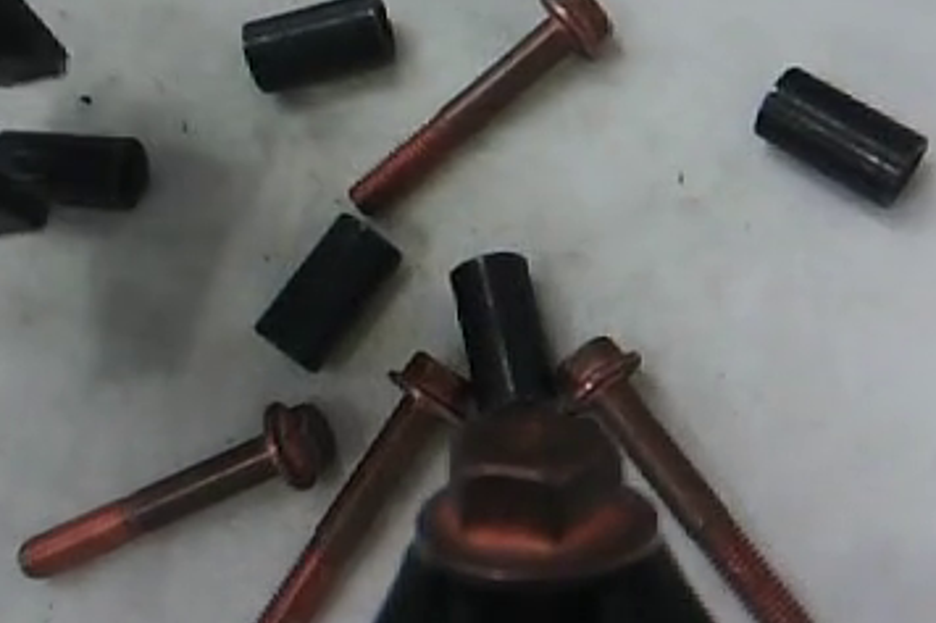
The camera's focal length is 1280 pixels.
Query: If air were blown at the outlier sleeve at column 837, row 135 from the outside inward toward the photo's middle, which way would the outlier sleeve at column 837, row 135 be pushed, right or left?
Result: left
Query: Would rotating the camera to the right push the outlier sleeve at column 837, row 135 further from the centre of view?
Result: no
